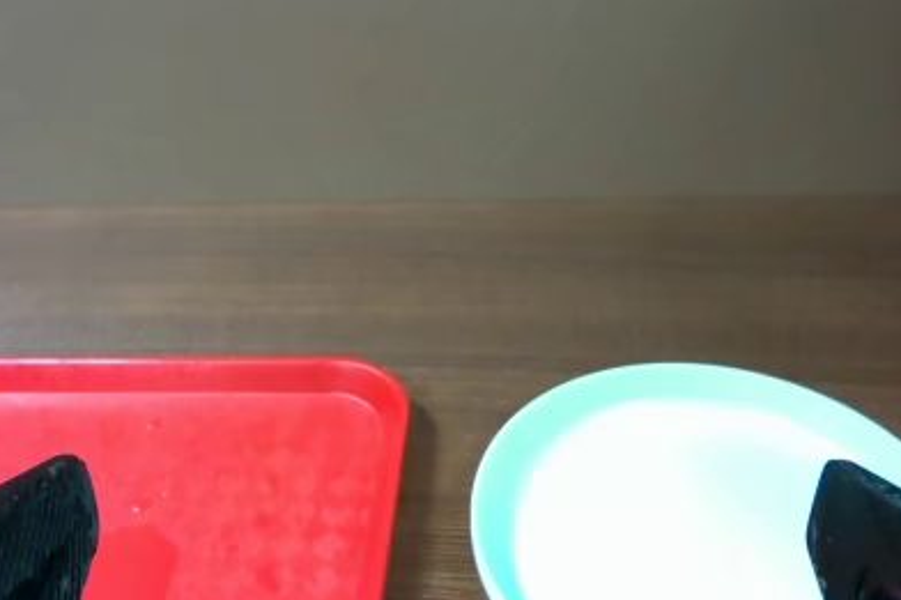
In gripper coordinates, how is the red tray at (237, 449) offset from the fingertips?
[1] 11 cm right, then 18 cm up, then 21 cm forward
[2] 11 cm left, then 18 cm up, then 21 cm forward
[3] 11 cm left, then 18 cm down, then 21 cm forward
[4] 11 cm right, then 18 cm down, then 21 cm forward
[3]
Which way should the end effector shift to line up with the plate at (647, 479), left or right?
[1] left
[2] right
[2]
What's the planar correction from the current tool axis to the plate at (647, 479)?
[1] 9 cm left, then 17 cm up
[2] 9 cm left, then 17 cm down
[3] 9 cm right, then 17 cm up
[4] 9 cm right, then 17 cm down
[4]
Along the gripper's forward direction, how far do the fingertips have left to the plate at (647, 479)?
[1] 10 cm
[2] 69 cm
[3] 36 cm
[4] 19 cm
[4]
